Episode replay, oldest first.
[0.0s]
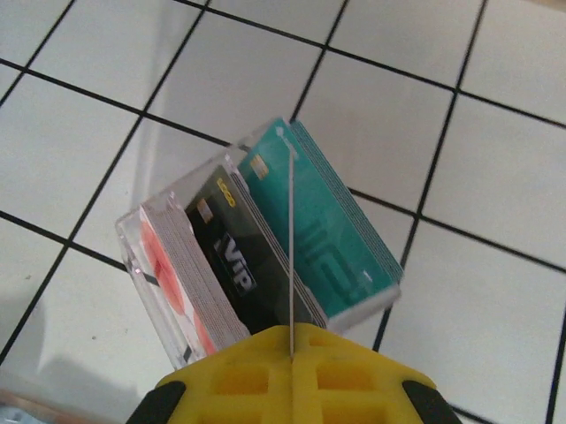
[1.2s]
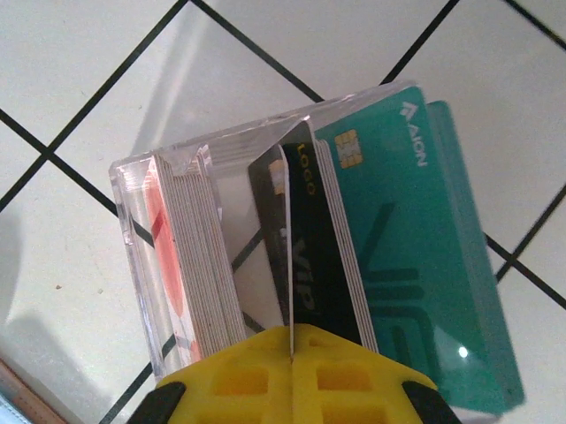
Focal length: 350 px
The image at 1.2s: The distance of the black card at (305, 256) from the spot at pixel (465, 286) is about 2 in.
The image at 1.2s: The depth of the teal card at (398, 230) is 4 in.
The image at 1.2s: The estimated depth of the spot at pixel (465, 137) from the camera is 7 in.
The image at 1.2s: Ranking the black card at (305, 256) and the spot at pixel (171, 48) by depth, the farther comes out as the spot at pixel (171, 48).
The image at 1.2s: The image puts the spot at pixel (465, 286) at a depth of 4 in.
